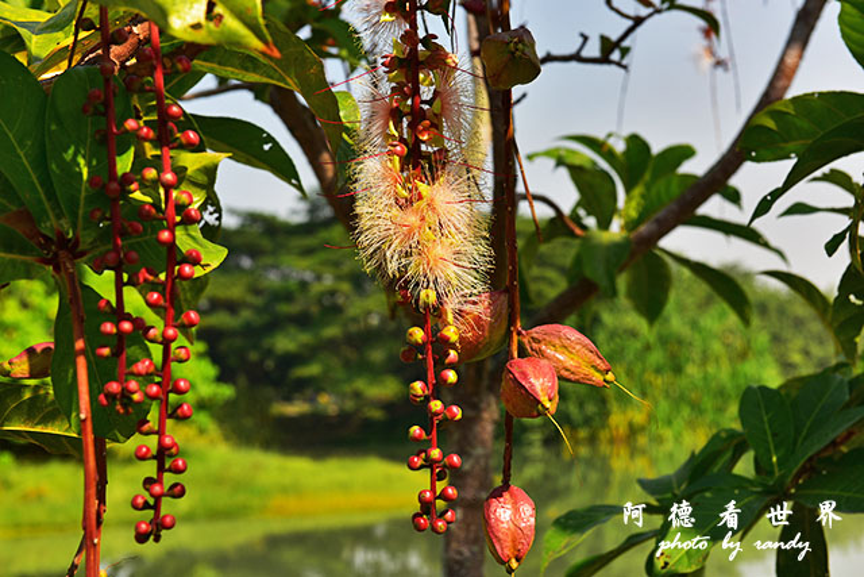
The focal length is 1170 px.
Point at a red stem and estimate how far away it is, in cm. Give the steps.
Location: (170, 261)
Edges: (154, 26), (158, 537)
Size in pixels = sqrt((158 - 154)**2 + (537 - 26)**2) = 511 px
Real size ~ 24.9 cm
Distance from the camera = focal length * real size / size in pixels = 1170 * 24.9 / 511 = 57.0 cm
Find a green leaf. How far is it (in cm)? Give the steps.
Location: (83, 146)
Edges: (80, 68), (85, 243)
Size in pixels = sqrt((85 - 80)**2 + (243 - 68)**2) = 175 px
Real size ~ 10.1 cm
Distance from the camera = focal length * real size / size in pixels = 1170 * 10.1 / 175 = 67.5 cm
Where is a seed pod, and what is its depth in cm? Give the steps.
Location: (569, 354)
Edges: (525, 331), (614, 380)
Size in pixels = sqrt((614 - 525)**2 + (380 - 331)**2) = 102 px
Real size ~ 5.5 cm
Distance from the camera = focal length * real size / size in pixels = 1170 * 5.5 / 102 = 63.1 cm
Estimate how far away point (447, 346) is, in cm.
62.4
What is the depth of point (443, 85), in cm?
64.9
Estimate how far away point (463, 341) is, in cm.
64.0
